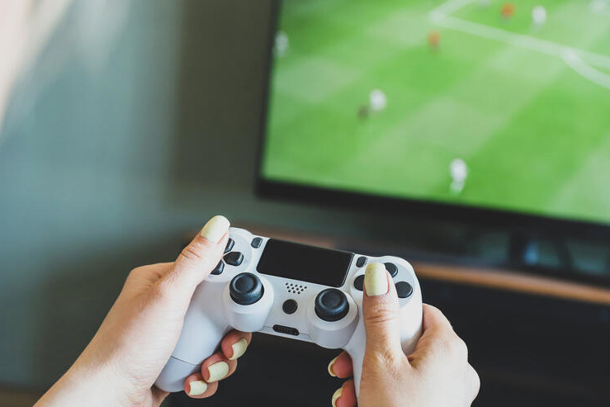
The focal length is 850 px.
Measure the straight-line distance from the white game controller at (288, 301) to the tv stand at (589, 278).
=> About 52.3 cm.
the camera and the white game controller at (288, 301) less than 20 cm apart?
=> No.
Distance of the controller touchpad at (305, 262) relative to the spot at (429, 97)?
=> About 51.9 cm.
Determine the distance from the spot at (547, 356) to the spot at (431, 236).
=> About 24.0 cm.
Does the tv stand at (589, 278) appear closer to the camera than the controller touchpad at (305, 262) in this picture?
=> No.
